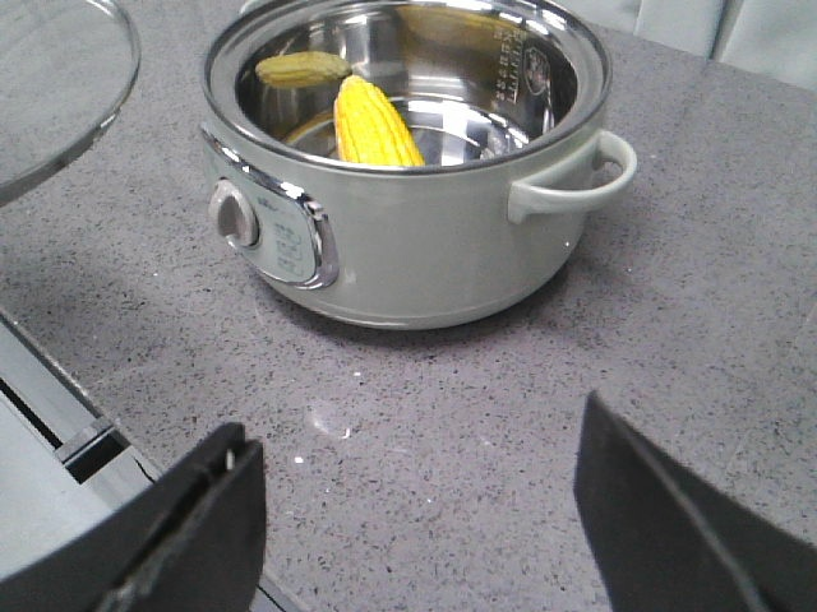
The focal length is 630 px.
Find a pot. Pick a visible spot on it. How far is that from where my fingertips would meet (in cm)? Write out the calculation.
Where the fingertips would meet: pixel (420, 463), depth ≈ 11.7 cm
Pot: pixel (498, 83), depth ≈ 45.2 cm
Forward = object depth − fingertip depth = 45.2 − 11.7 = 33.5 cm
Right of the fingertips ≈ 6.4 cm
Down from the fingertips ≈ -18.1 cm
Total distance = √(forward² + right² + down²) = √(33.5² + 6.4² + (-18.1)²) = 38.6 cm
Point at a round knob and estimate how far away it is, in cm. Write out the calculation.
Position in the image: (231, 211)
Opposite edges: (215, 184), (249, 245)
Apparent size = √((249 − 215)² + (245 − 184)²) = 70 px
Actual size ≈ 3.8 cm
Distance = focal length × actual size ÷ apparent size = 630 × 3.8 ÷ 70 = 34.2 cm
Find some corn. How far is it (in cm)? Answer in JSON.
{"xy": [301, 69], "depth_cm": 43.9}
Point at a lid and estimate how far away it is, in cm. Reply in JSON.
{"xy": [69, 51], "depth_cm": 31.6}
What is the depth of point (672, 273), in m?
0.438
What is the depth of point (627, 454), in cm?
9.4
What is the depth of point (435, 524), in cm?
31.6
